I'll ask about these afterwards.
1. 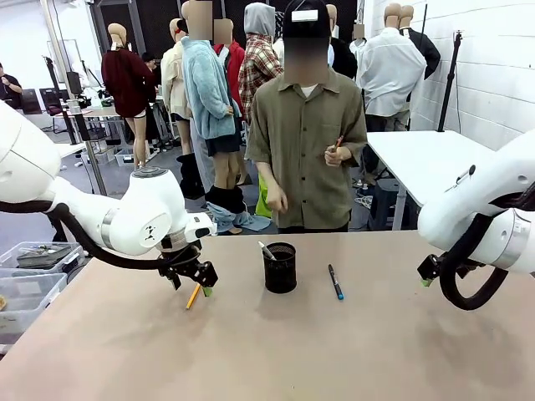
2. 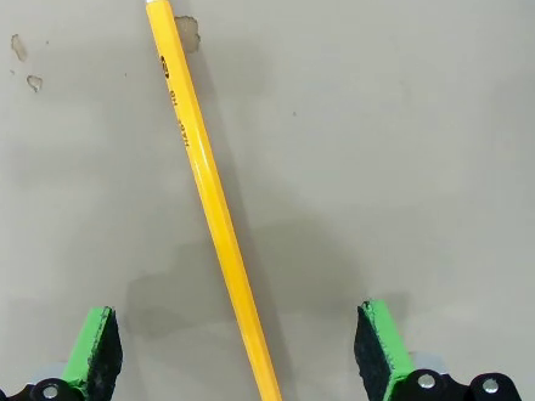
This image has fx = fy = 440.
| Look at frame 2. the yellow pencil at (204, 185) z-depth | 14 centimeters |
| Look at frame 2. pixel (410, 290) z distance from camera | 16 centimeters |
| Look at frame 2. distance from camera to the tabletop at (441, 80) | 14 centimeters |
